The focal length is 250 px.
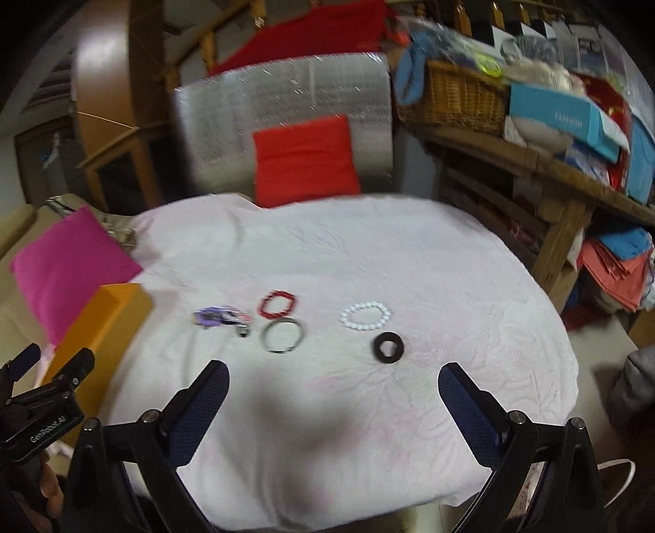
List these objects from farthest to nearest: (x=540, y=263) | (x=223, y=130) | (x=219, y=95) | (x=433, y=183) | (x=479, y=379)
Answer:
1. (x=433, y=183)
2. (x=223, y=130)
3. (x=219, y=95)
4. (x=540, y=263)
5. (x=479, y=379)

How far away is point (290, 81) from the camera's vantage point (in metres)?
0.780

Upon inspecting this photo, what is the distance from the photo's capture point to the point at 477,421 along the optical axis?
0.068 m

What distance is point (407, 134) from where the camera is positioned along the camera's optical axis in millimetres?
977

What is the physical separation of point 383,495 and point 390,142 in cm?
118.1

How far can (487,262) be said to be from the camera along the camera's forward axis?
46.2cm

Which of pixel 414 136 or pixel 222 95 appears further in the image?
pixel 414 136

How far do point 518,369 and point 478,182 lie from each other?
80.3 centimetres

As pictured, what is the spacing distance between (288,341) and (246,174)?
99.9 cm

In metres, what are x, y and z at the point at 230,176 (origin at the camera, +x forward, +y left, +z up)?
(1.058, 0.487, 0.537)

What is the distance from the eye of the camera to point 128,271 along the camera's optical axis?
563mm

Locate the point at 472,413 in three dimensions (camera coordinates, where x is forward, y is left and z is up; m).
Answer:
(0.072, -0.051, -0.045)

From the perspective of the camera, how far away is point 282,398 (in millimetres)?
286

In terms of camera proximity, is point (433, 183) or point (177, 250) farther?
point (433, 183)

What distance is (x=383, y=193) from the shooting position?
1.150 meters

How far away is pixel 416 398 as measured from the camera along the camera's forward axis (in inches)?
10.69

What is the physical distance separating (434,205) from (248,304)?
1.997 ft

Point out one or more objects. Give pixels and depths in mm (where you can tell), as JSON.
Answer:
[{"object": "white bracelet", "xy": [364, 314]}, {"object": "red cushion", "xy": [305, 160], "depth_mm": 882}, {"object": "desk", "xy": [369, 254], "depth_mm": 502}, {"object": "black ring", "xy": [388, 348]}]
